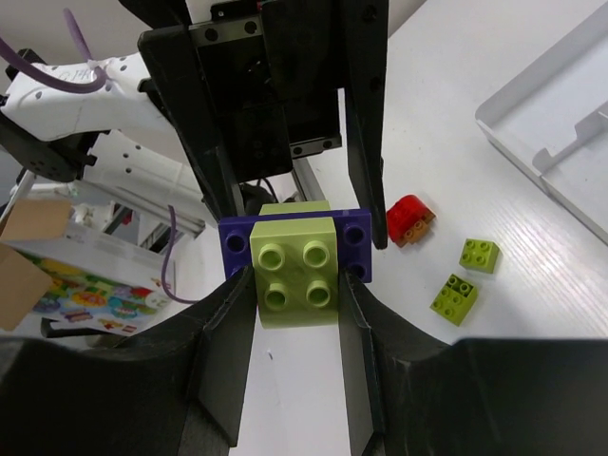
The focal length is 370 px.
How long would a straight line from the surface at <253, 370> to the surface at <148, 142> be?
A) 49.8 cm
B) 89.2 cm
A)
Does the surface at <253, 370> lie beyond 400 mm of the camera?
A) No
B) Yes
B)
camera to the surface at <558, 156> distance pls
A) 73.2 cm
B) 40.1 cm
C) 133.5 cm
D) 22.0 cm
B)
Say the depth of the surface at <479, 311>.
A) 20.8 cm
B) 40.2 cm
B)
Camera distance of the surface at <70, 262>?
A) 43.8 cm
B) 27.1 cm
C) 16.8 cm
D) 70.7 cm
D)
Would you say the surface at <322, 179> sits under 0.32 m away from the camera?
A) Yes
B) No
B)
